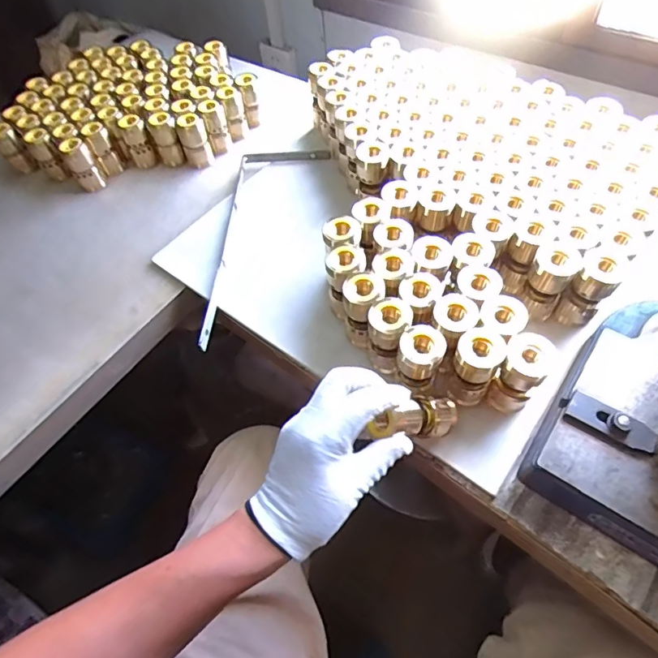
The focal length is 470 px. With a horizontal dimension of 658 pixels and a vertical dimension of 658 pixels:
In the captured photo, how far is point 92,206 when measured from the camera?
710 millimetres

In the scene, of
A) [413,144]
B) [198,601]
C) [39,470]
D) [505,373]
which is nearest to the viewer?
[198,601]

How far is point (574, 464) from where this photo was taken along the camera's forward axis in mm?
404

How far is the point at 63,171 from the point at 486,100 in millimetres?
642

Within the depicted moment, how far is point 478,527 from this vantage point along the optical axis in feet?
3.407

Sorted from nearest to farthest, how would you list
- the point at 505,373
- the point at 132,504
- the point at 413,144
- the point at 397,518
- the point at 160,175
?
1. the point at 505,373
2. the point at 413,144
3. the point at 160,175
4. the point at 397,518
5. the point at 132,504

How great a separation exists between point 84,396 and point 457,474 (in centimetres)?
42.1

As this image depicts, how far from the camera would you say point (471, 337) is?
42.8 cm

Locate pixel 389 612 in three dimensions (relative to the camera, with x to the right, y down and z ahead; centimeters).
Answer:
(12.3, 57.2, 94.6)

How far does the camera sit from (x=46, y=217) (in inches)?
27.17

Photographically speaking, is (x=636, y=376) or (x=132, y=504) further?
(x=132, y=504)

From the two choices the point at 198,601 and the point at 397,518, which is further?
the point at 397,518

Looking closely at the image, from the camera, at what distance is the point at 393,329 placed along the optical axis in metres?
0.444

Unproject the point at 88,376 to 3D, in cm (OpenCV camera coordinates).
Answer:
(-27.6, 5.4, 54.0)

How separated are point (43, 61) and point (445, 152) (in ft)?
3.928

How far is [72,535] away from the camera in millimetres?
1242

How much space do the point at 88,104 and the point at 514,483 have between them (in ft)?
2.652

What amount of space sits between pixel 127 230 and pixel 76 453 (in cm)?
78.7

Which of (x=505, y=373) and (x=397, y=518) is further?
(x=397, y=518)

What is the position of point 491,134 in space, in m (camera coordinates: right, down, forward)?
(0.204, -0.244, 0.579)

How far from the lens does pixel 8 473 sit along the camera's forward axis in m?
0.509

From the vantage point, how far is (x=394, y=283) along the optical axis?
475 millimetres

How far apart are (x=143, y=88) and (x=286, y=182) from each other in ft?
0.985
